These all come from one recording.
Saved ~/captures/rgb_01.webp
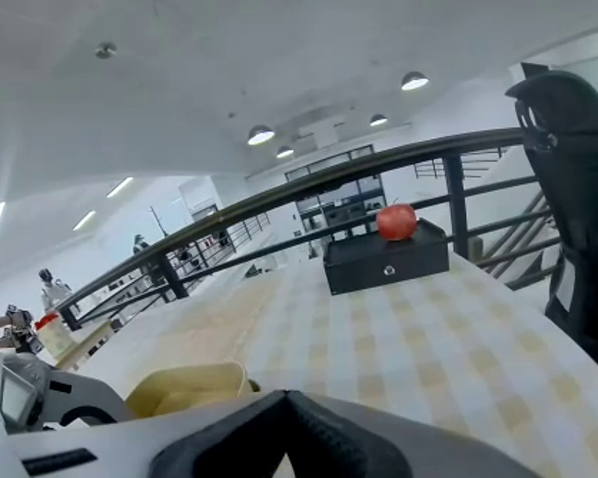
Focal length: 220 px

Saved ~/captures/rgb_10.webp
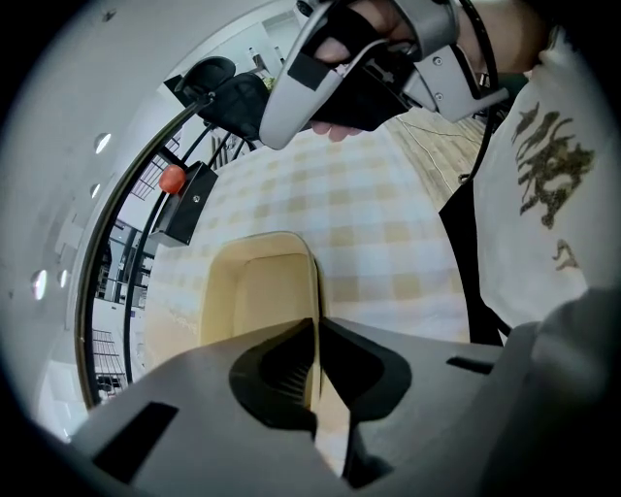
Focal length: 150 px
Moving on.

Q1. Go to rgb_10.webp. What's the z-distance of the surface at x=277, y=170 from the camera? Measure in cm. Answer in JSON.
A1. {"answer_cm": 30.7}

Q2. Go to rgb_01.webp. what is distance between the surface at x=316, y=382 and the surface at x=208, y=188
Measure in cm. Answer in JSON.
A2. {"answer_cm": 540.1}

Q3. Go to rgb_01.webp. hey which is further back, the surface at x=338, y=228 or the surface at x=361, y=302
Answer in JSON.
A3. {"answer": "surface at x=338, y=228"}

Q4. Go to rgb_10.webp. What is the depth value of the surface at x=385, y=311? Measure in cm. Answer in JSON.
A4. {"answer_cm": 14.9}

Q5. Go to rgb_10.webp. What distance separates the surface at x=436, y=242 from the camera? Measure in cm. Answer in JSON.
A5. {"answer_cm": 15.5}

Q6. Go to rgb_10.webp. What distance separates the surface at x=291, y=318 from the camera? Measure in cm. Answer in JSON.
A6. {"answer_cm": 14.0}

